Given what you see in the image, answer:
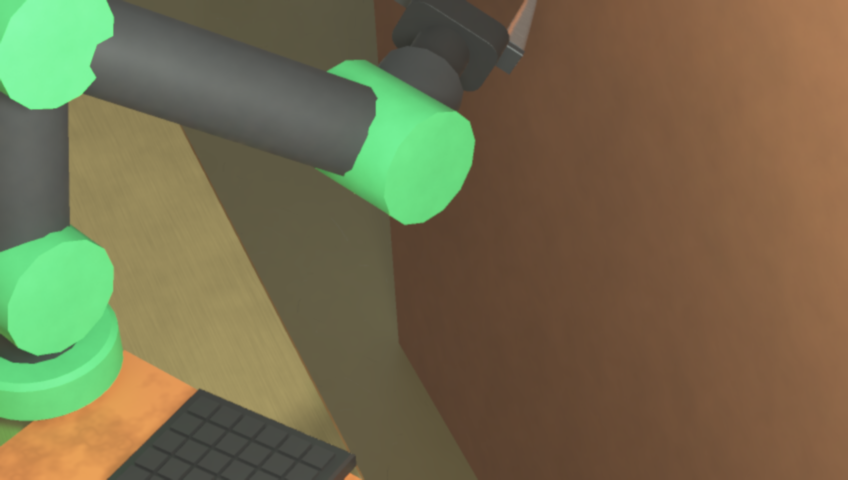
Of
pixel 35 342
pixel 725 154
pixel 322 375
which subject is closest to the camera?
pixel 35 342

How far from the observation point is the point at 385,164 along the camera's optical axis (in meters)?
1.38

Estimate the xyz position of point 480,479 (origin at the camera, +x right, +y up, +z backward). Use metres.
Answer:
(0.067, -0.285, -2.423)

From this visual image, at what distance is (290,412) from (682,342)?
41.8 cm

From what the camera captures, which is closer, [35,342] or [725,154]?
[35,342]

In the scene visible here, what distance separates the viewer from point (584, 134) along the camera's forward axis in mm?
1770

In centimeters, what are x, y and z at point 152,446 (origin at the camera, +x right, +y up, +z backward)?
(-18.1, -13.8, -135.8)

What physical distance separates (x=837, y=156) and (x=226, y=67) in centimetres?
40.4

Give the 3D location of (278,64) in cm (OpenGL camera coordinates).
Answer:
(-9.7, 11.7, -135.9)

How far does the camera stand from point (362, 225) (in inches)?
111.24

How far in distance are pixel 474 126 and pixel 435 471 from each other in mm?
549

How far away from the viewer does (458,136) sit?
1413 mm

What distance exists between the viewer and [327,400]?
2.55 meters

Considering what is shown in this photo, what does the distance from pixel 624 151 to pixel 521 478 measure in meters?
0.66

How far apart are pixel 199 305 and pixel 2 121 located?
25.8cm

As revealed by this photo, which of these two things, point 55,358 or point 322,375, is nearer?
point 55,358

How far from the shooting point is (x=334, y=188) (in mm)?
2894

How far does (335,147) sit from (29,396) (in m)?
0.27

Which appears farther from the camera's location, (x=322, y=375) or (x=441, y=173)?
(x=322, y=375)

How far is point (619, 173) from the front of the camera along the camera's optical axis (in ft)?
5.63

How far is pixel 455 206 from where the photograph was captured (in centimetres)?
221.3

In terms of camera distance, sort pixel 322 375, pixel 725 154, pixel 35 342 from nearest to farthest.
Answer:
pixel 35 342, pixel 725 154, pixel 322 375

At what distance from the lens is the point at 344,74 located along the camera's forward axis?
1426mm
